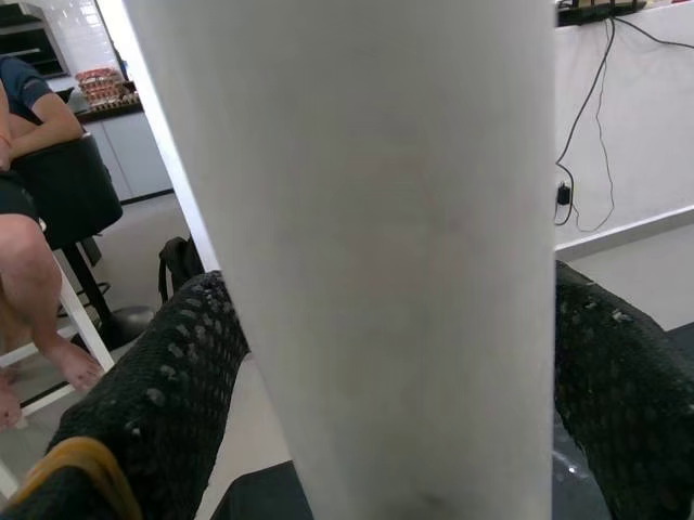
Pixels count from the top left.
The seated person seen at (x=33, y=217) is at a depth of 90 cm.
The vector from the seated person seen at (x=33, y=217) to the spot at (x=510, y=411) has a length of 109 cm.
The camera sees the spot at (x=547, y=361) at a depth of 6 cm.
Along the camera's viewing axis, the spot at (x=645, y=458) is 6 cm out.
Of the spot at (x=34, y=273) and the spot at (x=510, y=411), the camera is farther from the spot at (x=34, y=273).
